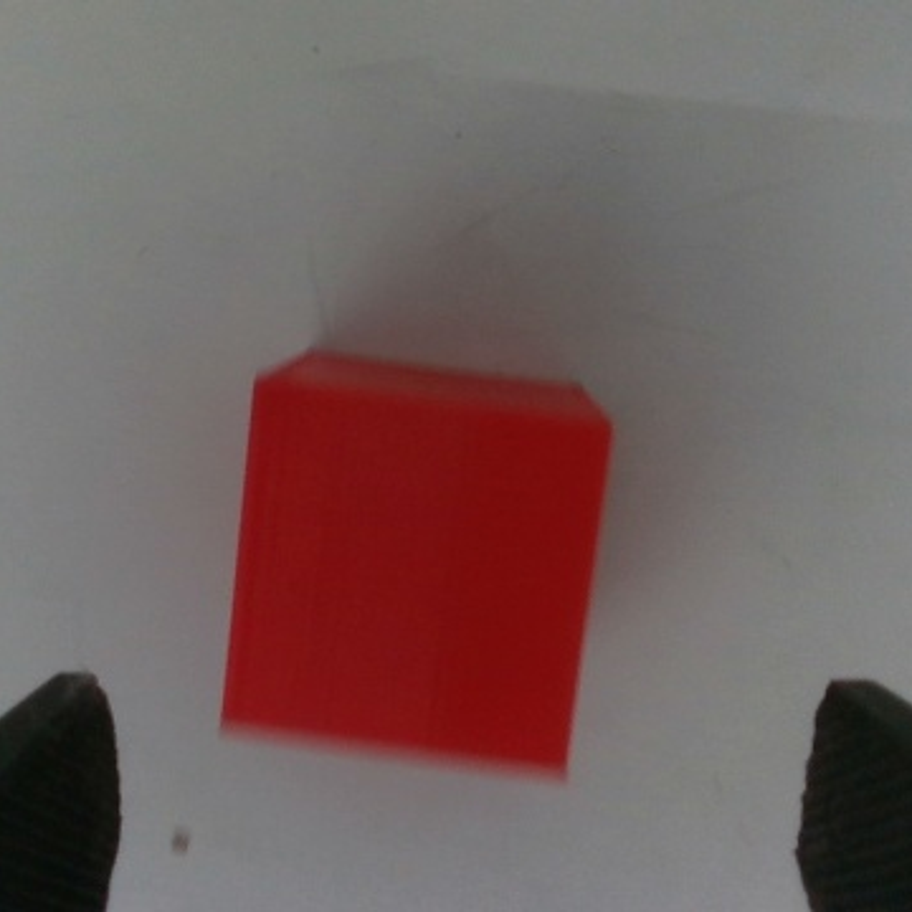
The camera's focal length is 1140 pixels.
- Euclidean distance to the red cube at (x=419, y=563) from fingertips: 0.047 m
